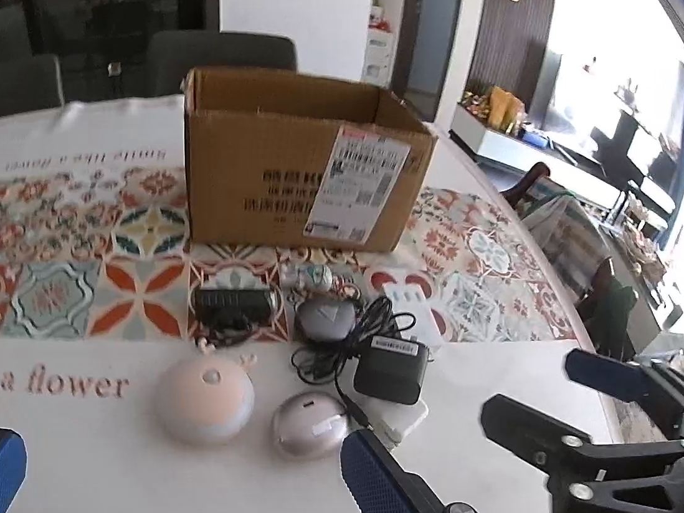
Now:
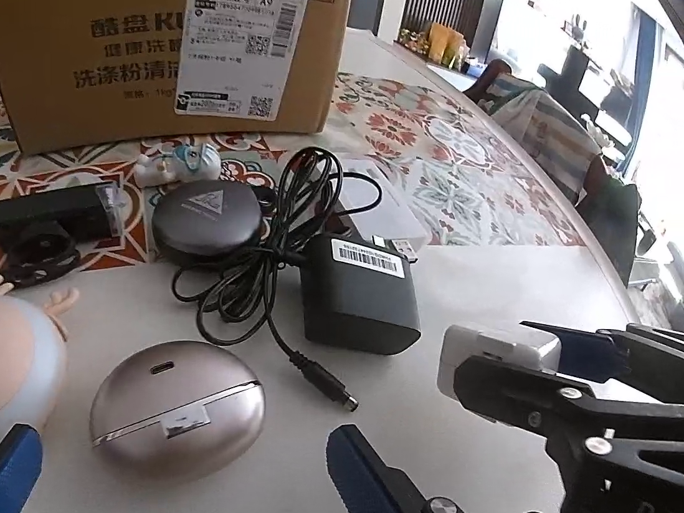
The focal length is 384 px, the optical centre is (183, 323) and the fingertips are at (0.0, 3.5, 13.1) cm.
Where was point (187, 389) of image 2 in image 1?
[321, 415]
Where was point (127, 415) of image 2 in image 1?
[292, 427]
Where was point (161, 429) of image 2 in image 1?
[310, 435]
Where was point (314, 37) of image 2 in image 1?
[400, 195]
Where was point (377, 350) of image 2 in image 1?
[394, 400]
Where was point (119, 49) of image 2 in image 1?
[278, 190]
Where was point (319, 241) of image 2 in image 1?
[371, 337]
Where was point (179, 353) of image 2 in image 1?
[315, 397]
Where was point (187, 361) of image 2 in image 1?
[319, 401]
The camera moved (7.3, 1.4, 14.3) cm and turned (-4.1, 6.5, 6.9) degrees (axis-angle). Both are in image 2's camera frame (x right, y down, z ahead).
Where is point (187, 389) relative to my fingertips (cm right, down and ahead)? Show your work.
Same point in image 1: (321, 415)
Lens distortion: too large to triangulate
Depth ~ 12.6 cm
Right of the camera = (x - centre x) * depth / focal length = (187 - 183) * 12.6 / 384 = 0.1 cm
Down from the camera = (y - centre y) * depth / focal length = (389 - 323) * 12.6 / 384 = 2.2 cm
Offset = (right, down, depth) - fingertips = (0.1, 2.2, 12.6) - (0.0, 3.5, 13.1) = (0.1, -1.3, -0.5) cm
Between the fingers? maybe
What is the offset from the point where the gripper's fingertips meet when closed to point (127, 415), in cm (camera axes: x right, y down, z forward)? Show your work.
Same point in image 1: (292, 427)
Lens distortion: too large to triangulate
Depth ~ 12.3 cm
Right of the camera = (x - centre x) * depth / focal length = (127 - 183) * 12.3 / 384 = -1.8 cm
Down from the camera = (y - centre y) * depth / focal length = (415 - 323) * 12.3 / 384 = 2.9 cm
Offset = (right, down, depth) - fingertips = (-1.8, 2.9, 12.3) - (0.0, 3.5, 13.1) = (-1.8, -0.6, -0.8) cm
Between the fingers? yes
